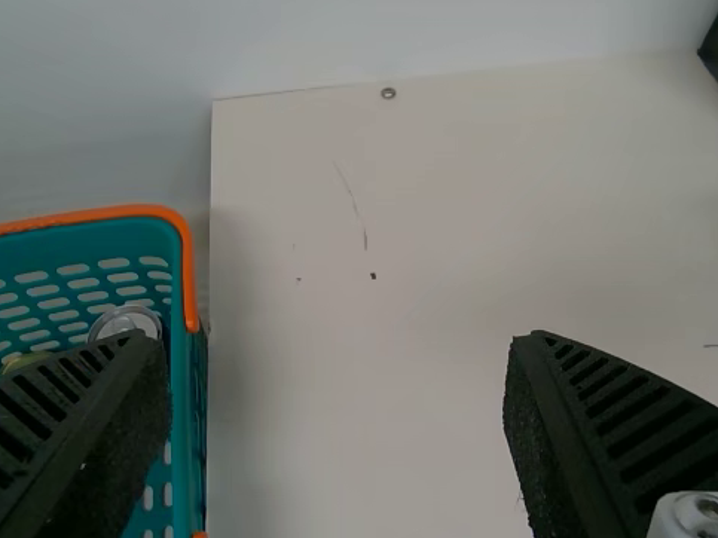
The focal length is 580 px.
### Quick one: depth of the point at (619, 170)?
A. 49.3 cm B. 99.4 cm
A

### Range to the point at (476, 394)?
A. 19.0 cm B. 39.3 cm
B

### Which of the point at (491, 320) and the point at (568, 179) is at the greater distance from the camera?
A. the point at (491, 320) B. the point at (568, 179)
B

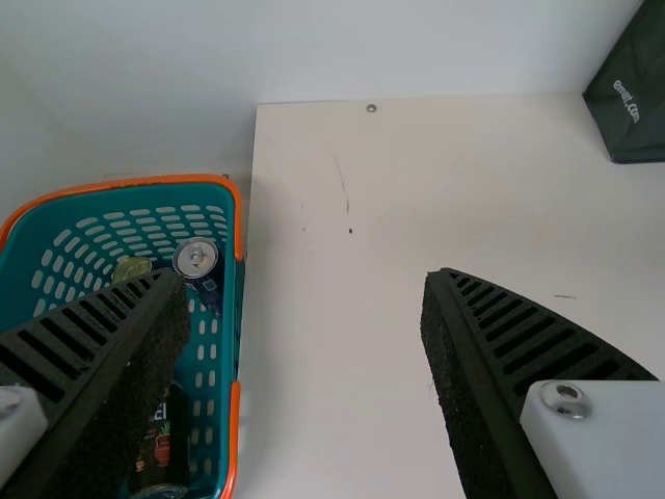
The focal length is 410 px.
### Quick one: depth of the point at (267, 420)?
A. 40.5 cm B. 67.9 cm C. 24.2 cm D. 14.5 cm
A

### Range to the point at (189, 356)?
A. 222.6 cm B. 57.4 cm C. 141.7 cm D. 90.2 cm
B

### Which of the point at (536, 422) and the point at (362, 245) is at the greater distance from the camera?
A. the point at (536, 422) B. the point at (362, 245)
B

